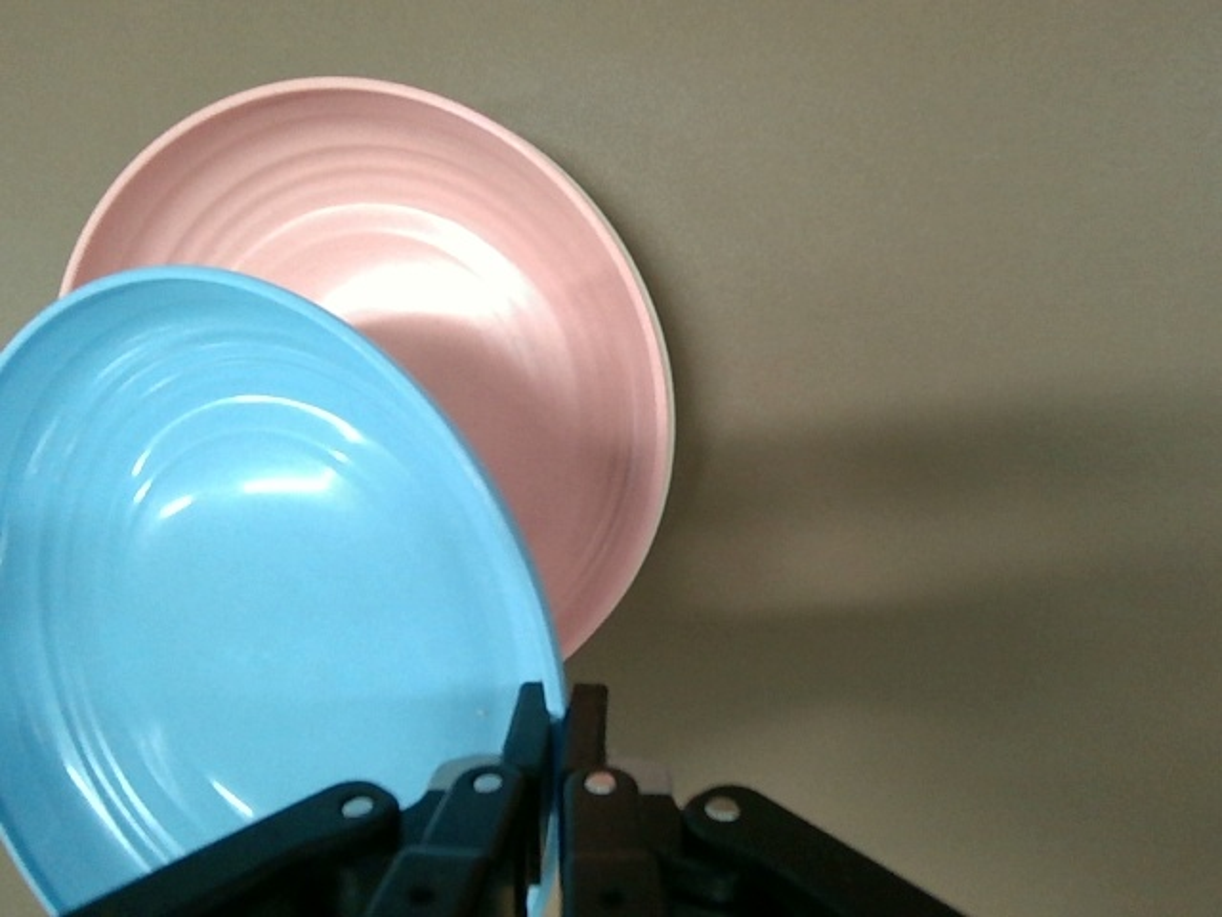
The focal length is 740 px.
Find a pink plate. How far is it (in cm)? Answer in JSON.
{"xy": [497, 365], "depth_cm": 24.5}
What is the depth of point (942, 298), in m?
0.23
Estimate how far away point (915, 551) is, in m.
0.24
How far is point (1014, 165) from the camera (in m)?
0.22
